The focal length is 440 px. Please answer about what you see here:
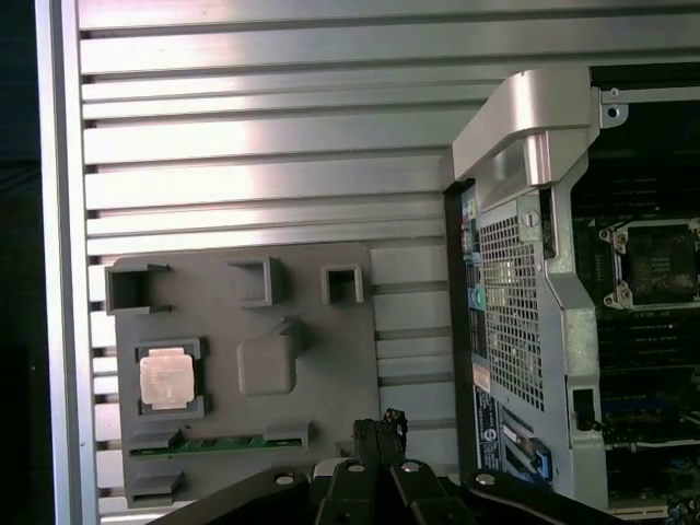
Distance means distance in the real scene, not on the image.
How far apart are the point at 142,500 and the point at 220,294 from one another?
172 millimetres

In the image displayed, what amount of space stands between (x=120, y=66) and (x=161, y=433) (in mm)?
320

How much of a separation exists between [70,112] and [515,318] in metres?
0.401

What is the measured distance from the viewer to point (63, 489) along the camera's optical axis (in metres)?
0.365

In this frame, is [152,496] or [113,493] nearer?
[152,496]

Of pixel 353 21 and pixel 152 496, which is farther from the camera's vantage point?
pixel 353 21

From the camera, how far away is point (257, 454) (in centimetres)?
36.2

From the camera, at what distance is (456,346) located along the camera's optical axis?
14.13 inches

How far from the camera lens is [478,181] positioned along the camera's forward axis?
32.0 centimetres

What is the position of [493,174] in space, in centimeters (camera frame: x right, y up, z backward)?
(9.8, 6.3, -29.2)

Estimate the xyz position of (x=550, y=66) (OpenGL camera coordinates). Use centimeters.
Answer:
(18.2, 18.2, -38.6)

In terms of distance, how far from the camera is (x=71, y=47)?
378mm

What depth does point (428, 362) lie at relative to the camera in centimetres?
37.5

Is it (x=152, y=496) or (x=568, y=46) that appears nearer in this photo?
(x=152, y=496)

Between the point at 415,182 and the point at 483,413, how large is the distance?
0.671ft

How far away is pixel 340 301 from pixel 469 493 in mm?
258

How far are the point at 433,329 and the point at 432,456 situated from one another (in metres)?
0.109

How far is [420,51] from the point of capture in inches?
15.09

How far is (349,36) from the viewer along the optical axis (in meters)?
0.383

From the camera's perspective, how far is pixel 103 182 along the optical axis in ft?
1.231

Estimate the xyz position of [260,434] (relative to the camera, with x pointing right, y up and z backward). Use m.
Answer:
(-0.074, -0.140, -0.362)
